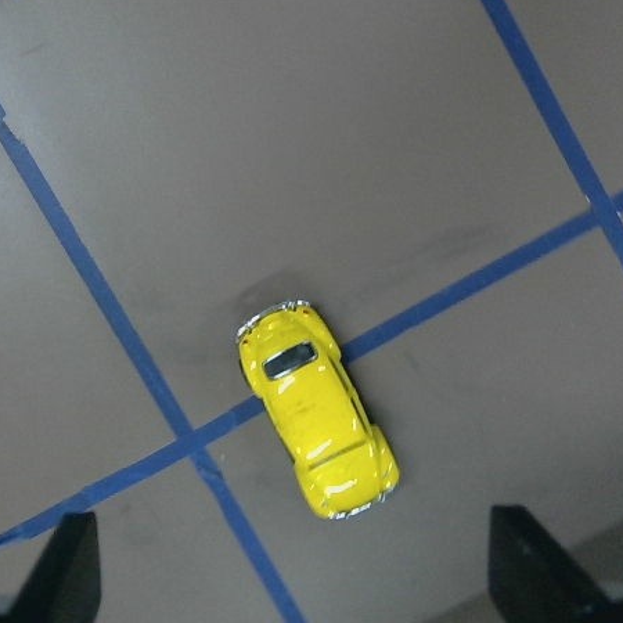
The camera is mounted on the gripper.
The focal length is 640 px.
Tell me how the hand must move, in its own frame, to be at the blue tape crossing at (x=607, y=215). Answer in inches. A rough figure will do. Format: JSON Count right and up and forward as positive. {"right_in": 7, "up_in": 3, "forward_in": 7}
